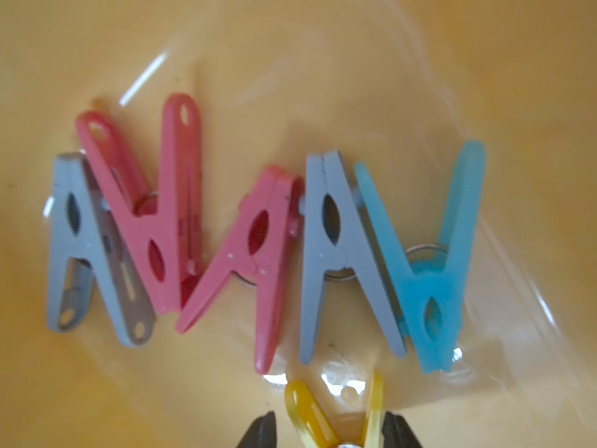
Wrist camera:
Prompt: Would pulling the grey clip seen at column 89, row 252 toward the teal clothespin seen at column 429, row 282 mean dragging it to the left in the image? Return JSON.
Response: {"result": "no"}

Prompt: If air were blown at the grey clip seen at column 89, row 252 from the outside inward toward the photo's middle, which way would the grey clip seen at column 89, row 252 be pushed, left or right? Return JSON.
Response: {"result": "right"}

